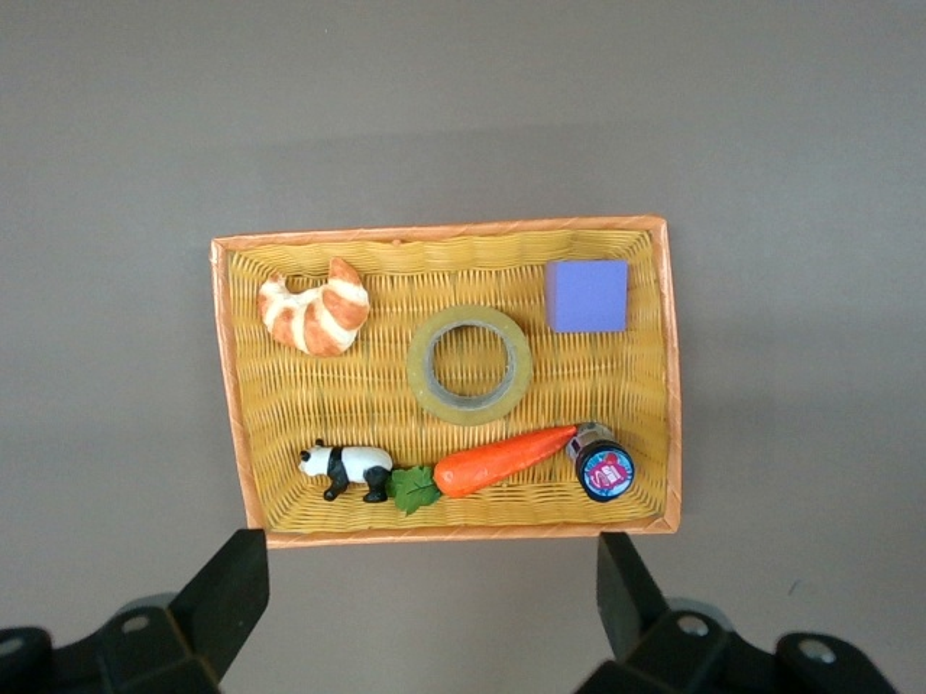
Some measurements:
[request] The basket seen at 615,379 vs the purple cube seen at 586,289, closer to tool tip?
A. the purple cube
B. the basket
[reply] A
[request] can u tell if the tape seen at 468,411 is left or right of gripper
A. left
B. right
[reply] B
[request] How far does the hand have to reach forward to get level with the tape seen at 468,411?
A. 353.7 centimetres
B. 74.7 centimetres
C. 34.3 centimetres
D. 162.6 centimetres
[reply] C
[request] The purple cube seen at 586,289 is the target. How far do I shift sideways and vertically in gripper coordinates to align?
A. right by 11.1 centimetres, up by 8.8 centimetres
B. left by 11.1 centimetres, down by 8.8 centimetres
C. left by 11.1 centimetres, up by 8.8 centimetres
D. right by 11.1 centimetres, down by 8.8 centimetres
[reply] A
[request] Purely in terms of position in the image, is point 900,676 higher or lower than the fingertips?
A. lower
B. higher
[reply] A
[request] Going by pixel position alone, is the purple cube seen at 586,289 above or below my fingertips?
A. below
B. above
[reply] B
